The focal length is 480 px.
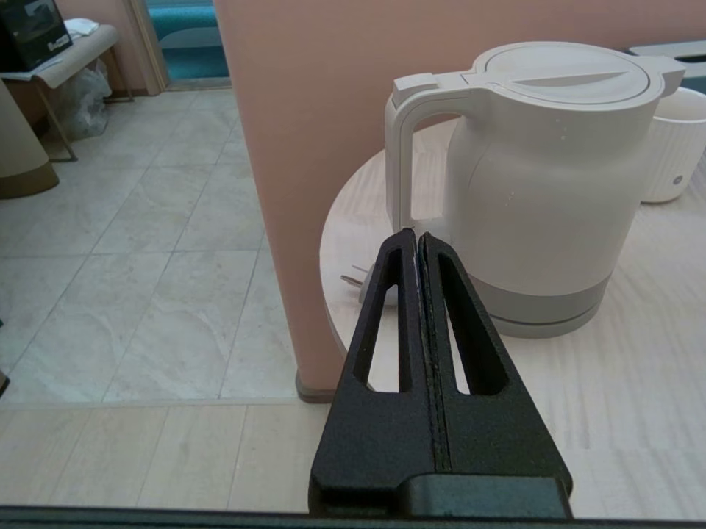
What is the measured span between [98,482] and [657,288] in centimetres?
120.9

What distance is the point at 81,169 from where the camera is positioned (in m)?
2.188

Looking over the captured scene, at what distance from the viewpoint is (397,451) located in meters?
0.074

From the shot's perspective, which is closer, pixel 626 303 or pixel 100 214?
pixel 626 303

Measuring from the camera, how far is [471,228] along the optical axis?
35.3cm

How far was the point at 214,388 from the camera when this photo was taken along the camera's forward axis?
128.5 cm

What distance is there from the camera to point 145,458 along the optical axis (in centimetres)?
115.3

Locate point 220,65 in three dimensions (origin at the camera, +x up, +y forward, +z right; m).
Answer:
(1.224, 2.988, -0.800)

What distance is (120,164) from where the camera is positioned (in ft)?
7.251

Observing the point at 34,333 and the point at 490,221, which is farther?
the point at 34,333

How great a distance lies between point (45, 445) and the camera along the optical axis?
1.198m

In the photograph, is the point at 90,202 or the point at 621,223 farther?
the point at 90,202

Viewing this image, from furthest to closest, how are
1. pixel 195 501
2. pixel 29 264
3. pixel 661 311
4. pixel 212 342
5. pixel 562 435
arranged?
pixel 29 264 → pixel 212 342 → pixel 195 501 → pixel 661 311 → pixel 562 435

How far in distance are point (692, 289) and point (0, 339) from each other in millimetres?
1725

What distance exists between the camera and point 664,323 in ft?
1.260

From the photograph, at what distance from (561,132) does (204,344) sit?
50.52 inches

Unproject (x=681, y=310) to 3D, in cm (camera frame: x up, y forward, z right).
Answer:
(-3.9, 39.5, 28.2)

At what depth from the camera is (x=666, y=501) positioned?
0.275 metres

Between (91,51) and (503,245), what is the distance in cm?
255.0

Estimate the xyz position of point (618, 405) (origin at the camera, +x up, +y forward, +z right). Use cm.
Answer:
(-10.0, 32.8, 18.9)

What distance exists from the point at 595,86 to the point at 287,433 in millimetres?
1068

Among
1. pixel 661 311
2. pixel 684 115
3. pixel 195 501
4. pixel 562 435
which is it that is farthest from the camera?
pixel 195 501

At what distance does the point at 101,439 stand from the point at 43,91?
1.553 m
